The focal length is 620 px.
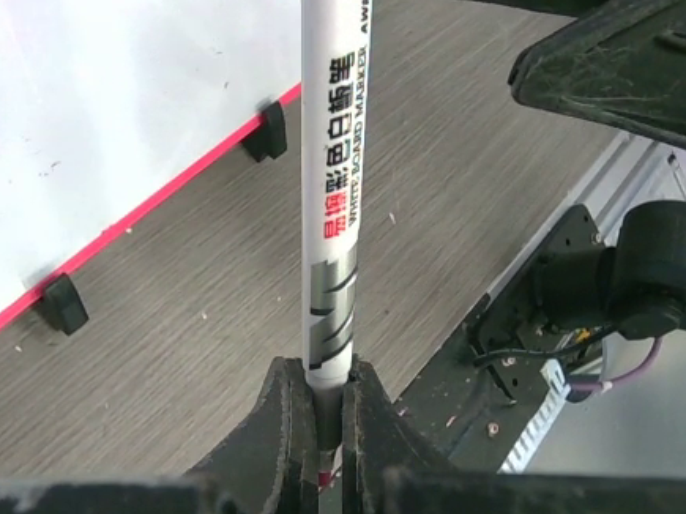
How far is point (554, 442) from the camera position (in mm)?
506

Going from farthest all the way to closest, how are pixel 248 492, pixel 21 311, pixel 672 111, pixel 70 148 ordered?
pixel 21 311, pixel 70 148, pixel 672 111, pixel 248 492

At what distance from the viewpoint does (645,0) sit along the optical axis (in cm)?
14.9

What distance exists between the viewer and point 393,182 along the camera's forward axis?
0.444 metres

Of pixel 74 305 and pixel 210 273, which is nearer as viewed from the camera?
pixel 74 305

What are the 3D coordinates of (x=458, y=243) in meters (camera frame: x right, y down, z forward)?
(0.088, -0.010, 0.475)

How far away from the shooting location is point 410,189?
454mm

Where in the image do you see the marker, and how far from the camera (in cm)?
(335, 152), 9.9 cm

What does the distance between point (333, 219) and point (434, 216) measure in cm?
36.7

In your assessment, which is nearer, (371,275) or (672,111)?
(672,111)

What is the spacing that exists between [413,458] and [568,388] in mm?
490

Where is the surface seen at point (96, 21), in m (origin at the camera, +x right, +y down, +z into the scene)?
(-0.100, -0.096, 0.256)

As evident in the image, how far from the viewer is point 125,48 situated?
27.0cm

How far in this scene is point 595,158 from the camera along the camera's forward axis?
24.16 inches

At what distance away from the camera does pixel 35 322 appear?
28.9cm

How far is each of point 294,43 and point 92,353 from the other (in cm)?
19.9

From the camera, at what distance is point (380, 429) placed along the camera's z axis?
0.095 metres

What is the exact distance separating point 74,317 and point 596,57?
234 millimetres
